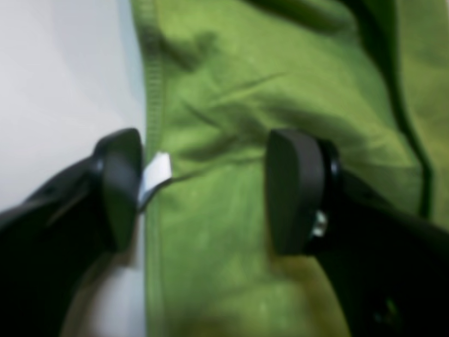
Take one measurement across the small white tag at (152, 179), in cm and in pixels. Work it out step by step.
Physical size ≈ 1.9 cm
Edge pixels: (138, 200), (169, 157)
Size in the image = √((169 - 138)² + (200 - 157)²) = 53 px
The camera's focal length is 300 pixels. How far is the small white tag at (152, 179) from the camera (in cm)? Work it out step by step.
Distance from the camera = focal length × physical size / size in the image = 300 × 1.9 / 53 = 10.8 cm
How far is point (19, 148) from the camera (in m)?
0.10
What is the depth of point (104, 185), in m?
0.08
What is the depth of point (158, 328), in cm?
11.0
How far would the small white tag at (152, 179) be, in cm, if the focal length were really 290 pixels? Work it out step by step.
Distance from the camera = focal length × physical size / size in the image = 290 × 1.9 / 53 = 10.4 cm
